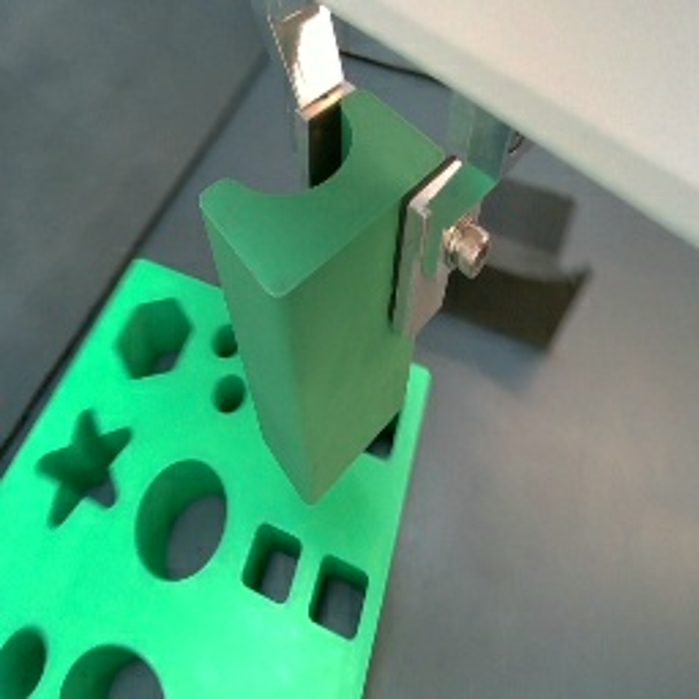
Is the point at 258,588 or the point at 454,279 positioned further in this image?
the point at 454,279

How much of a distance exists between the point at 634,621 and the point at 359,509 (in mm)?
186

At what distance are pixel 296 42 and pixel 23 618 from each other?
0.253m

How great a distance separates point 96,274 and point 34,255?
0.050m

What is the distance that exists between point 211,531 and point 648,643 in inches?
11.12

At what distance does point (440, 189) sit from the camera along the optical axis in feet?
0.372

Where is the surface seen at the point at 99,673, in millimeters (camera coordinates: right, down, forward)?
(-135, 134, 236)

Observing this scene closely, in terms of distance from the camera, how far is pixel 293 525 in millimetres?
244

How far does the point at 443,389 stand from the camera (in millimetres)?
335

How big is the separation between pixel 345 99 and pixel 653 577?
301 mm

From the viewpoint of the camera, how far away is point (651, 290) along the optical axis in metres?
0.373

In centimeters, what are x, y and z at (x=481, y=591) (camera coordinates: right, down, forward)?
(9.1, 11.6, 27.5)

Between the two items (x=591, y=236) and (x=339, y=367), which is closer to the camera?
(x=339, y=367)

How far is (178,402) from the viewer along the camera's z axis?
27.5 centimetres

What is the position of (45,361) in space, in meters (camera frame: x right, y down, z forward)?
(-0.235, 0.006, 0.336)

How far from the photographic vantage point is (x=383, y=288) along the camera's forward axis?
0.133 metres

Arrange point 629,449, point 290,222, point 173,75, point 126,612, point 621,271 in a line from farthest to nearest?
1. point 173,75
2. point 621,271
3. point 629,449
4. point 126,612
5. point 290,222

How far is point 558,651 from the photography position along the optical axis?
0.260 meters

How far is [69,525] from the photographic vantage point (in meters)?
0.243

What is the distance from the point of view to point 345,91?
0.453 feet

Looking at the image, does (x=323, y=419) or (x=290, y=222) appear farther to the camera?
(x=323, y=419)

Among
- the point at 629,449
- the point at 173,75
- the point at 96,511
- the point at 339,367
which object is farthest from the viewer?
the point at 173,75

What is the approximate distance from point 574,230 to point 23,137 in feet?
1.537
